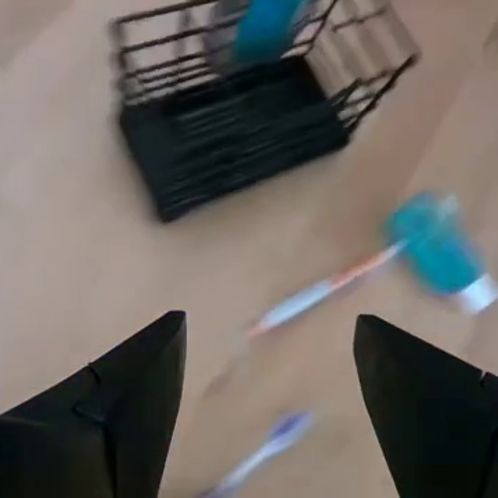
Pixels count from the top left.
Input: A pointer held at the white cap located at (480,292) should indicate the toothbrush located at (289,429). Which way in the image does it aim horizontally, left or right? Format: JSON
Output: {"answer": "left"}
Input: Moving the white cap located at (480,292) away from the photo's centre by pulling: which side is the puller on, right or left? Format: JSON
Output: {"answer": "right"}
